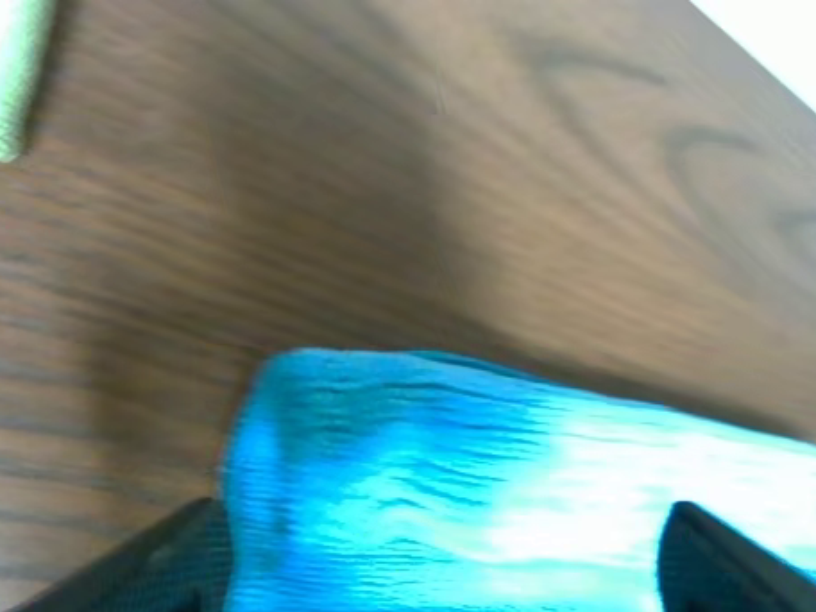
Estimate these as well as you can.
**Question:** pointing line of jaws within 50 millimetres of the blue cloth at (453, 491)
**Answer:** yes

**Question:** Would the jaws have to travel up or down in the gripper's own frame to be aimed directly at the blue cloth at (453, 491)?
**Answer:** down

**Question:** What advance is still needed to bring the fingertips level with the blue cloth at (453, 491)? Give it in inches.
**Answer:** 2.0 inches

